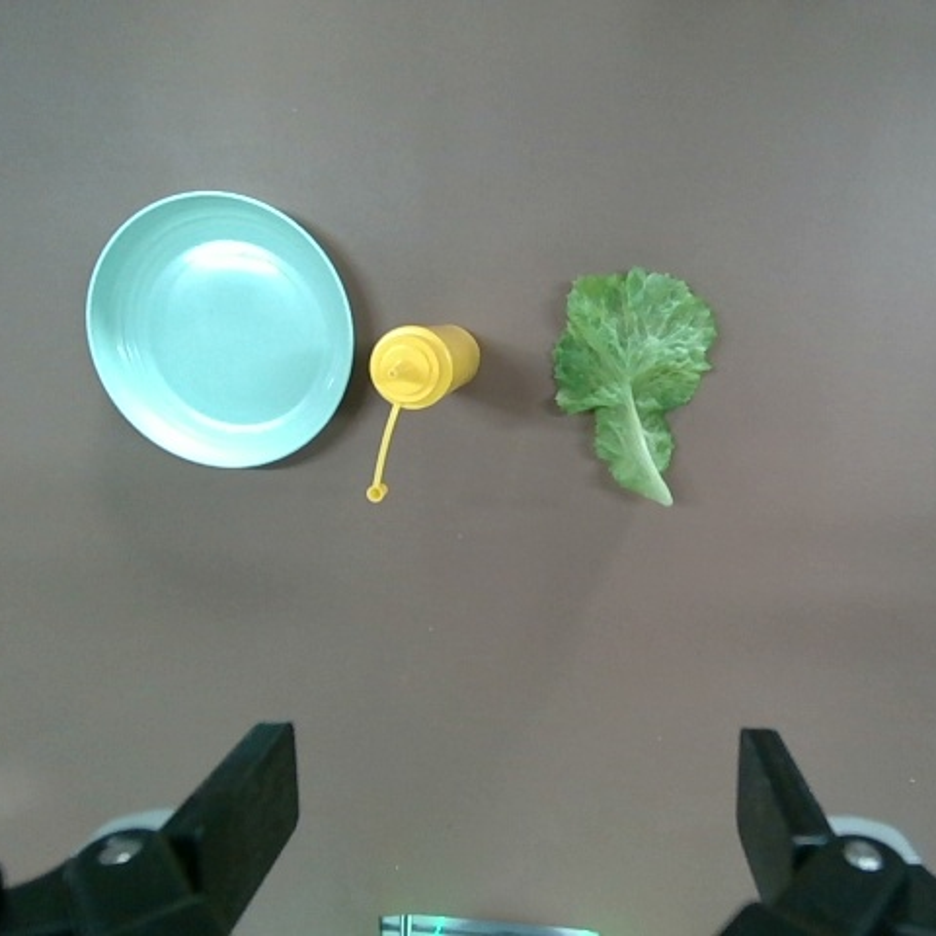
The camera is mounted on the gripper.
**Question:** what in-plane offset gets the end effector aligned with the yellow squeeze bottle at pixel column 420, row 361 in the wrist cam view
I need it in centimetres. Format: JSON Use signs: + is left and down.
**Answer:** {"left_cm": 7.2, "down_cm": -9.0}

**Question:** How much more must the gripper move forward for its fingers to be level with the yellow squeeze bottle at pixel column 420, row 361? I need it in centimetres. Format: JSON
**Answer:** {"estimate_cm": 27.0}

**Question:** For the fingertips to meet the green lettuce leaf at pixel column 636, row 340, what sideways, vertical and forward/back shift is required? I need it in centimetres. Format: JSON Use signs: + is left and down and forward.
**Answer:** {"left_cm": -6.0, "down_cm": -10.9, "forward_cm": 39.9}

